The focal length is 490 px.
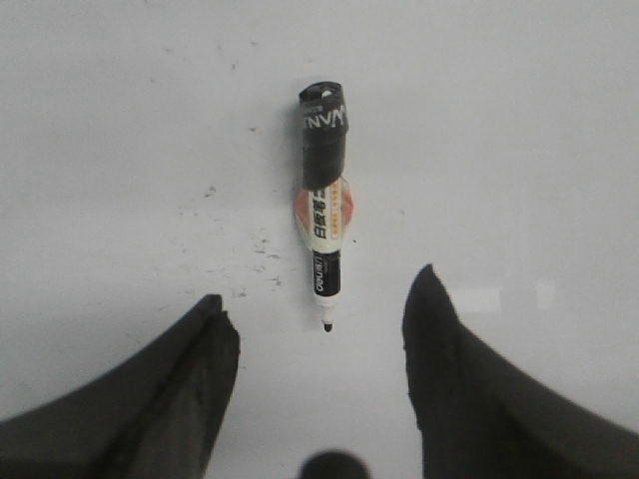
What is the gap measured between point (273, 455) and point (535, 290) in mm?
218

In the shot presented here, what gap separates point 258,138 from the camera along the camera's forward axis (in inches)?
9.52

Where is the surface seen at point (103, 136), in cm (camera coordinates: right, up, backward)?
(-10.5, 3.9, -23.8)

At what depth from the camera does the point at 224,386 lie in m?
0.115

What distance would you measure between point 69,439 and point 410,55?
0.671 ft

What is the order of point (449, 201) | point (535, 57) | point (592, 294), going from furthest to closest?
point (592, 294), point (449, 201), point (535, 57)

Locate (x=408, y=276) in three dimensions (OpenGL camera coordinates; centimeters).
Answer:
(5.2, -3.5, -28.7)

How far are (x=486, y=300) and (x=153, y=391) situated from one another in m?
0.255

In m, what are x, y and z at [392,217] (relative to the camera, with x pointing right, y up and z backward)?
(0.040, 0.000, -0.267)

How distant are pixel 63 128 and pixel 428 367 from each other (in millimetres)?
209

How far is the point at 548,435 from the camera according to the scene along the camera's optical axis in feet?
0.215

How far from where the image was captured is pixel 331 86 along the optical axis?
0.697 feet

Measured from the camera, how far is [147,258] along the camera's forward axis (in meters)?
0.274

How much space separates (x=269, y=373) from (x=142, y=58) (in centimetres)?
20.4

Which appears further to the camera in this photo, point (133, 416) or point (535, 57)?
point (535, 57)

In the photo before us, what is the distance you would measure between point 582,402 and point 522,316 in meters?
0.094

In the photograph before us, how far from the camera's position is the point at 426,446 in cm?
10.5

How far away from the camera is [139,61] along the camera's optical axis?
0.727ft

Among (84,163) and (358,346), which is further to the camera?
(358,346)

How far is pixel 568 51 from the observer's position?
22.5 cm

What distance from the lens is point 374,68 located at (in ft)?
0.744

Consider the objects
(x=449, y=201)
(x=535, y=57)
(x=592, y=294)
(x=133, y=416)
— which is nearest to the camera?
(x=133, y=416)

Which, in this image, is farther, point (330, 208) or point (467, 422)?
point (330, 208)
